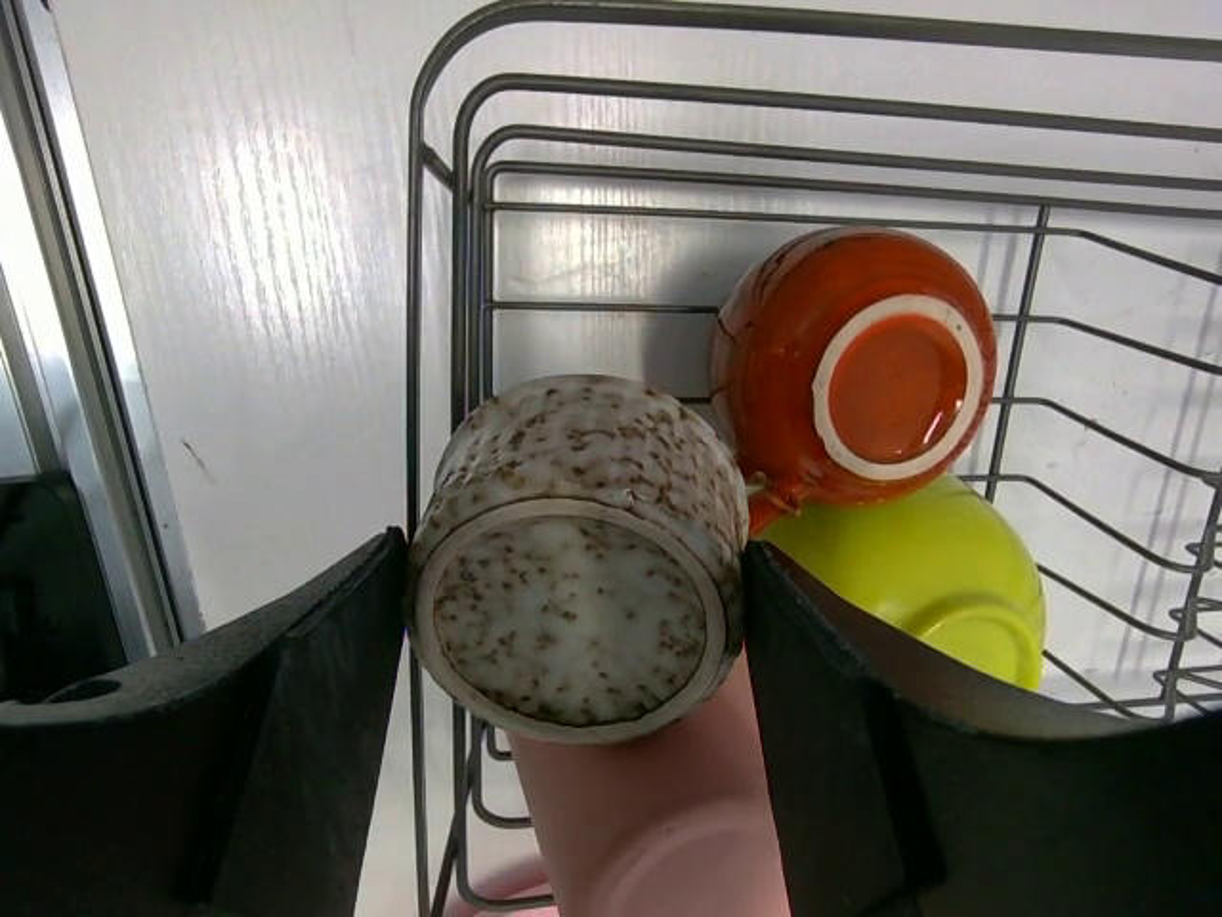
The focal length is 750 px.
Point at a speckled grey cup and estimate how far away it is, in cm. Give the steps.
Pixel: (575, 597)
Endpoints: (569, 739), (584, 376)
Span in the image = sqrt((584 - 569)**2 + (739 - 376)**2) = 363 px
Actual span ~ 6.9 cm
Depth = focal length * actual span / span in the image = 750 * 6.9 / 363 = 14.3 cm
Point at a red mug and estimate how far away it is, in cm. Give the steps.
Pixel: (854, 344)
Endpoints: (713, 401), (994, 330)
Span in the image = sqrt((994 - 713)**2 + (401 - 330)**2) = 290 px
Actual span ~ 8.2 cm
Depth = focal length * actual span / span in the image = 750 * 8.2 / 290 = 21.2 cm
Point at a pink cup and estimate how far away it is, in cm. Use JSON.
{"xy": [655, 822], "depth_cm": 14.2}
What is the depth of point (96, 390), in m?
0.24
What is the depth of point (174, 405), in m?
0.24
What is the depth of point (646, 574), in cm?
12.7
